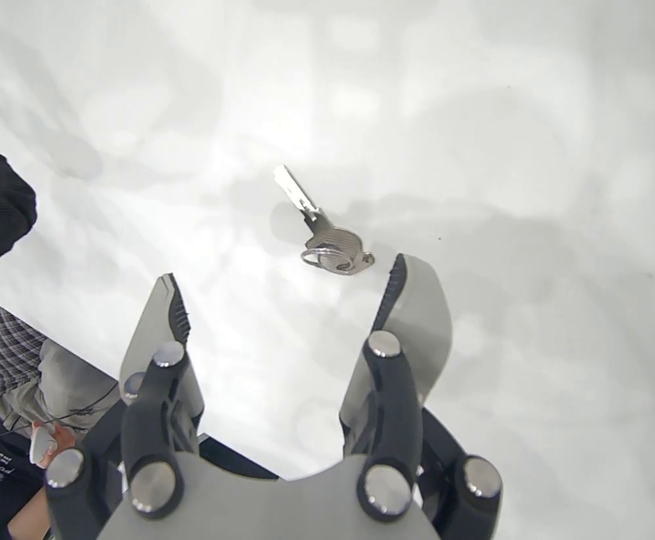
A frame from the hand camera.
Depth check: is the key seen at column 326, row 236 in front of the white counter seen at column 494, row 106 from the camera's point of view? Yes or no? no
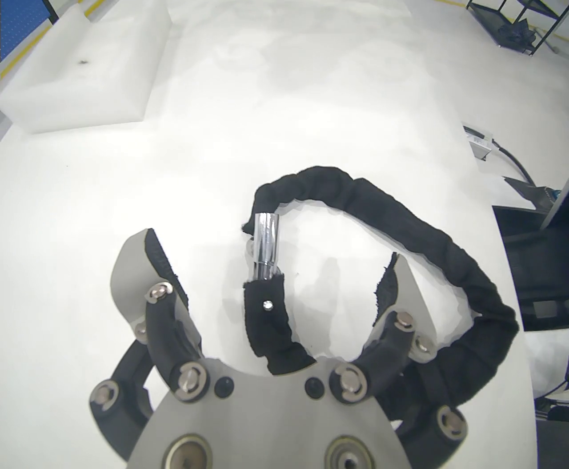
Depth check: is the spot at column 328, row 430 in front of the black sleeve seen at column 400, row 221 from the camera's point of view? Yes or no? yes
